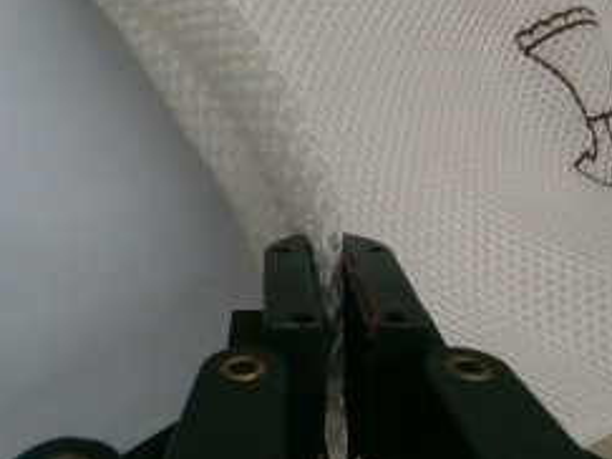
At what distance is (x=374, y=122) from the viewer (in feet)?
0.602

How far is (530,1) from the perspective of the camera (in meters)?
0.225

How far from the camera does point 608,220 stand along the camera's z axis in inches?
8.03

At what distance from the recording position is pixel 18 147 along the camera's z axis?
143 mm

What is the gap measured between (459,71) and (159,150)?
0.371ft

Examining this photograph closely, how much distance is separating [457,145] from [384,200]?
0.039m

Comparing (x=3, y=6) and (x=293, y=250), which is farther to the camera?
(x=3, y=6)

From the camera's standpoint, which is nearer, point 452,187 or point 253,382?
point 253,382

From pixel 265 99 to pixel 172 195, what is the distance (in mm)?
47

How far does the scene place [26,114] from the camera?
149 mm

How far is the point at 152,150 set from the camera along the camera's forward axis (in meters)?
0.158

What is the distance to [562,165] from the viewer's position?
0.208 meters

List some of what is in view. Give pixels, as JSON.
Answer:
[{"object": "mesh", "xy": [391, 102]}]

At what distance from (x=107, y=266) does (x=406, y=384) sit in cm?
8.6

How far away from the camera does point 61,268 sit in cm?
13.0

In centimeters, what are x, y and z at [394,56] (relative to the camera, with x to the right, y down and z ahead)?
(3.0, -6.0, 19.5)

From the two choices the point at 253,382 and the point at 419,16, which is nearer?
the point at 253,382

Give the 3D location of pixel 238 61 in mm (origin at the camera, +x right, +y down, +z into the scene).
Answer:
(-16, -38, 125)
